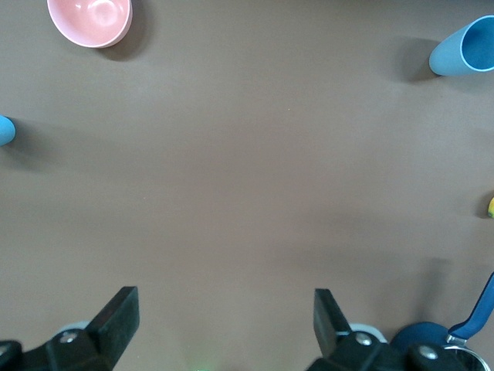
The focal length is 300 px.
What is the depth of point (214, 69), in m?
0.555
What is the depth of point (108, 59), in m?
0.554
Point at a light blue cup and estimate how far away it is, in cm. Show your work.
Location: (8, 131)
Edge pixels: (7, 118), (7, 143)
Size in pixels = 143 − 118 = 25 px
Real size ≈ 4.8 cm
Distance from the camera = focal length × real size / size in pixels = 300 × 4.8 / 25 = 57.6 cm
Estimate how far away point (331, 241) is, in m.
0.619
